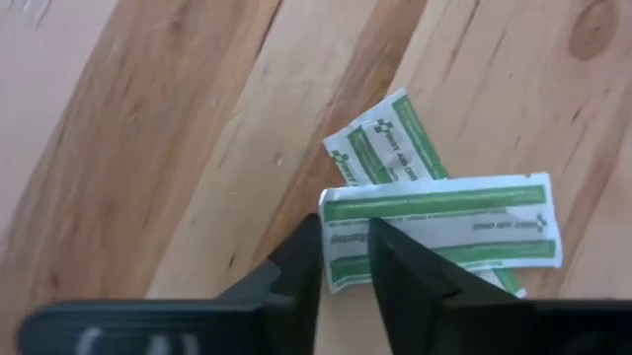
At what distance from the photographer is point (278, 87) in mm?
94

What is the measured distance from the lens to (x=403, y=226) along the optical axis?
0.337 ft

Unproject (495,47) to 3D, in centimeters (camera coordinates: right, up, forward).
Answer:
(5.3, 4.0, 9.5)

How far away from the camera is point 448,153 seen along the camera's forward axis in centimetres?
9.9

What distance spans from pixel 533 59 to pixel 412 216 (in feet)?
0.195

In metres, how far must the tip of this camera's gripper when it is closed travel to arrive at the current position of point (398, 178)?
0.026

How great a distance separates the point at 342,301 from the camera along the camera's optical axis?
0.103 metres

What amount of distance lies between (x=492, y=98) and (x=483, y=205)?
33 millimetres

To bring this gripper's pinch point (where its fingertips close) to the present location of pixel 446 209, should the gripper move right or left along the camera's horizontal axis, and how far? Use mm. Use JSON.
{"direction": "right", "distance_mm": 30}

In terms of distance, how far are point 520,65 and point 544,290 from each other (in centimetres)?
7.1

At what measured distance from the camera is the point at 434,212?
0.101 meters

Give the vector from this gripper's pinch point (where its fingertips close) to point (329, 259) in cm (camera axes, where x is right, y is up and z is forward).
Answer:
(-0.6, -0.7, -0.7)

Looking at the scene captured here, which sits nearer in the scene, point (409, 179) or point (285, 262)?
point (285, 262)

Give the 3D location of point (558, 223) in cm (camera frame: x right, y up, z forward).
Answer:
(7.7, -1.4, 10.2)

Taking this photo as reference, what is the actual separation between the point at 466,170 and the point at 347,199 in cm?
3.9

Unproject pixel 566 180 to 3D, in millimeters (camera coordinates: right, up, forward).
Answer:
(78, 0, 99)

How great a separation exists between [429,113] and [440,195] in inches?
1.01

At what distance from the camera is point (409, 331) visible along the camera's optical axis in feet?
0.233

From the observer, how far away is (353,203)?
0.101m

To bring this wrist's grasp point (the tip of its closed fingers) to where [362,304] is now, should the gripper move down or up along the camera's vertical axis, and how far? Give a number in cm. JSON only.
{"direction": "down", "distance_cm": 2.1}

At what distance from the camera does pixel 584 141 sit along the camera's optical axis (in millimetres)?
98

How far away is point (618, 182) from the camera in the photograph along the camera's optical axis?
0.100 metres

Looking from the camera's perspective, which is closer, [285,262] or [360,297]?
[285,262]
